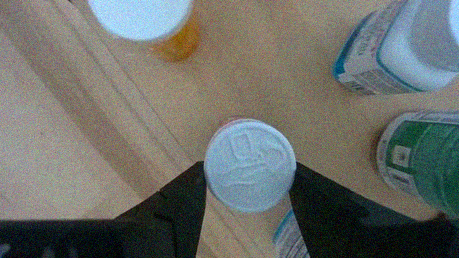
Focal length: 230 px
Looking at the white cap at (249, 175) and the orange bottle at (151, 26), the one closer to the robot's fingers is the white cap.
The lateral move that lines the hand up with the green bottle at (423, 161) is 9.9 cm to the right.
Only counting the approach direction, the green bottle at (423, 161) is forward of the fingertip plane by 1.8 cm.
